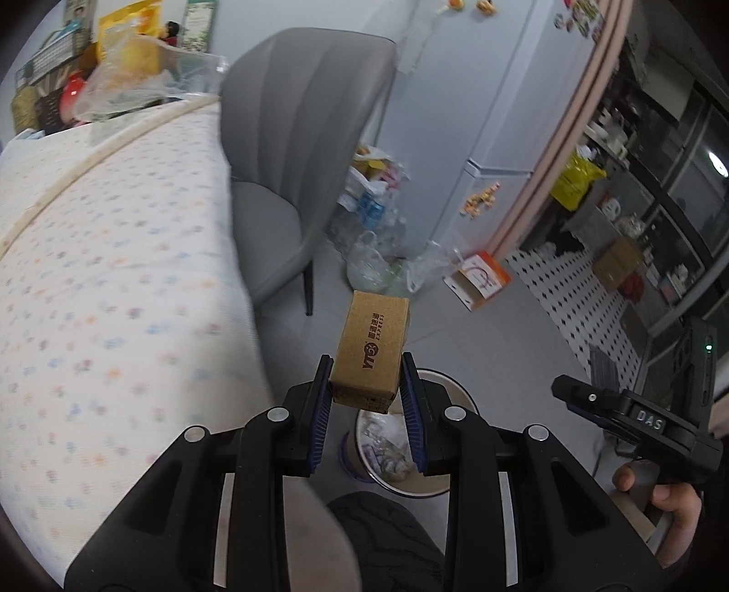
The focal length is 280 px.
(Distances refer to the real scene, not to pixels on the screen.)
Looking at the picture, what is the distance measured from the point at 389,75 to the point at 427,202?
24.97 inches

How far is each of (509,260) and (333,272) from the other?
1058 millimetres

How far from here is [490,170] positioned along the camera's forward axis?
2.623 feet

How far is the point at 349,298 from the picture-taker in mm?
1089

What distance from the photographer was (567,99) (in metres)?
0.653

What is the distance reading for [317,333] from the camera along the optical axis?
968mm

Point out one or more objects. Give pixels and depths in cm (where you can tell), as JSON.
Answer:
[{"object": "cardboard box", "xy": [370, 353], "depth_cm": 10.8}, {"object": "tablecloth", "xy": [114, 273]}]

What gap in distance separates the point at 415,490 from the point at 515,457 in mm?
458

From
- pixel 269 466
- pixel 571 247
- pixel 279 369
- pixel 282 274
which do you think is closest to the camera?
pixel 269 466

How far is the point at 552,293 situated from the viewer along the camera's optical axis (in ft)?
4.703

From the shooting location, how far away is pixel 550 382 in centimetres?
103.7

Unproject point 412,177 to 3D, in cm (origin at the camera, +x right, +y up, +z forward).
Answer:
(19.0, 45.1, 103.3)

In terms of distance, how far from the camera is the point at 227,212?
0.212 metres

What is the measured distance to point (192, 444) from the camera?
60mm

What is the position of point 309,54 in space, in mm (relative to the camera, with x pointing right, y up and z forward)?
(-133, 574, 486)

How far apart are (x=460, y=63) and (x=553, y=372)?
4.404 ft

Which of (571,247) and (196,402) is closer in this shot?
(196,402)

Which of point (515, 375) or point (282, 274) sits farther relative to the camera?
point (515, 375)
